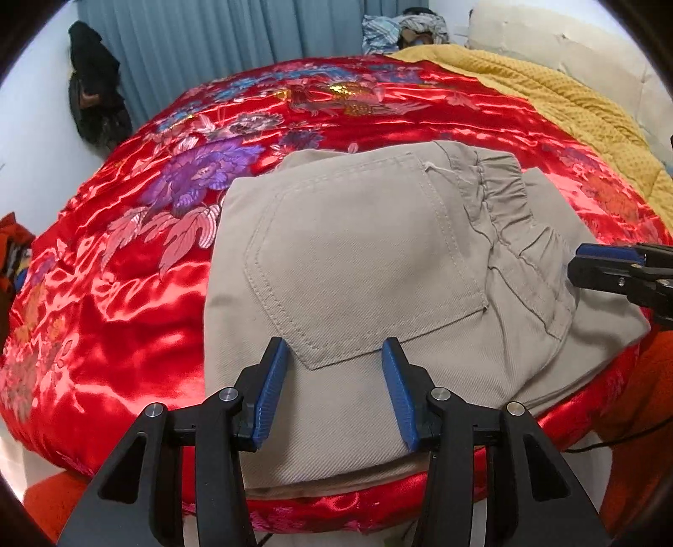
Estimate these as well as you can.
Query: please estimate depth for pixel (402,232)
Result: 5.5 in.
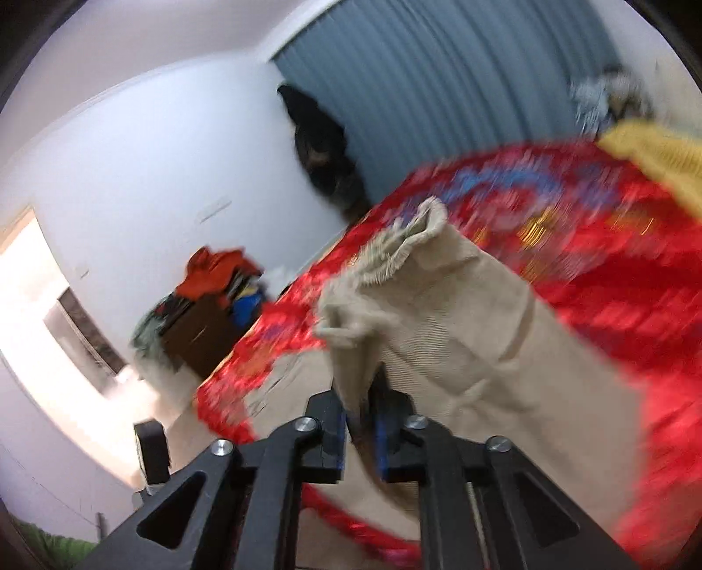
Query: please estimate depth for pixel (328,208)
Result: 116.0 in.
